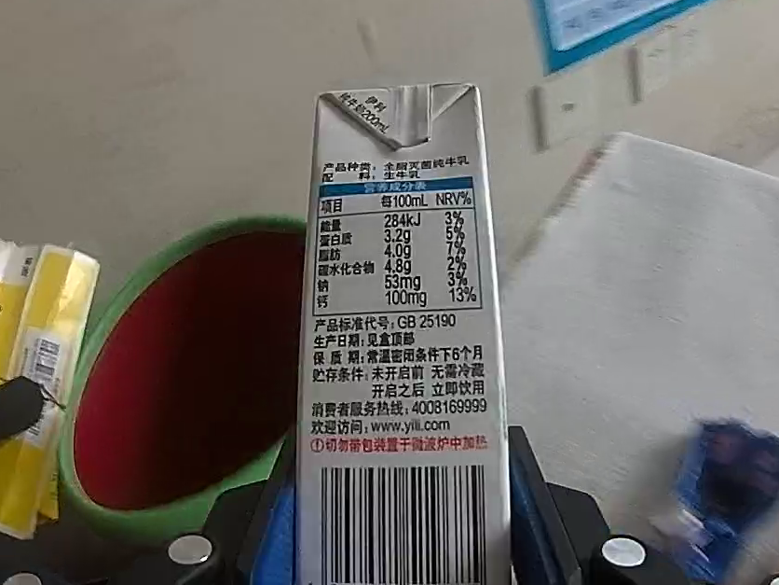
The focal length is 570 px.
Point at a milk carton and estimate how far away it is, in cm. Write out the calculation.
Position in the image: (402, 345)
Edge pixels: (301, 356), (502, 350)
Size in the image = sqrt((502 - 301)^2 + (356 - 350)^2) = 201 px
Real size ≈ 3.7 cm
Distance from the camera = focal length * real size / size in the image = 570 * 3.7 / 201 = 10.5 cm
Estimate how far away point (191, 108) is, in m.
0.428
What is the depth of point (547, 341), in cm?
30.5
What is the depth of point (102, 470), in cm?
35.0
